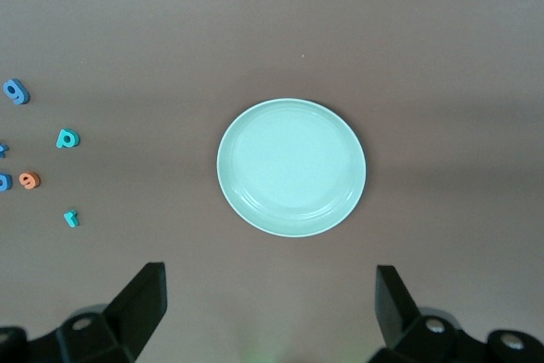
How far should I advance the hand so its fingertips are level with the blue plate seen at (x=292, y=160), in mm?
about 328 mm
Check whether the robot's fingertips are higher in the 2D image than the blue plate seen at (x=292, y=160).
no
